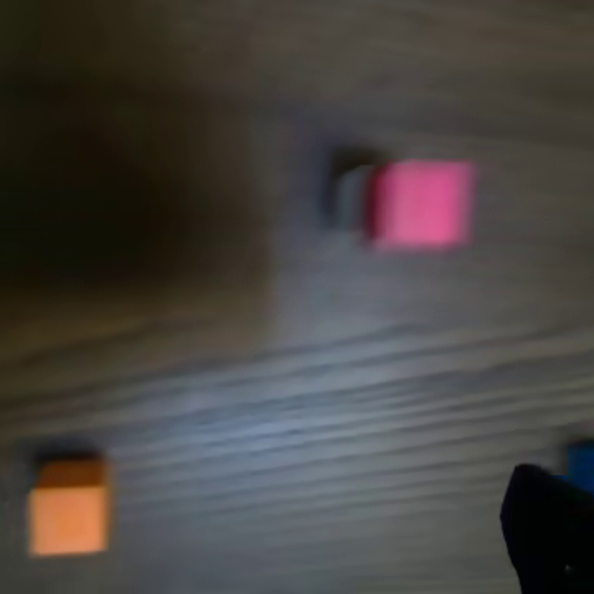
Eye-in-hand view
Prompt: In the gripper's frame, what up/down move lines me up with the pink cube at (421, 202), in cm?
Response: up: 2.3 centimeters

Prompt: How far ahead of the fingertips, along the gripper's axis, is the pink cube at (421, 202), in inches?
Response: roughly 4.3 inches

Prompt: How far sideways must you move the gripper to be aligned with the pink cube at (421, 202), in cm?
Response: right: 5.5 centimeters

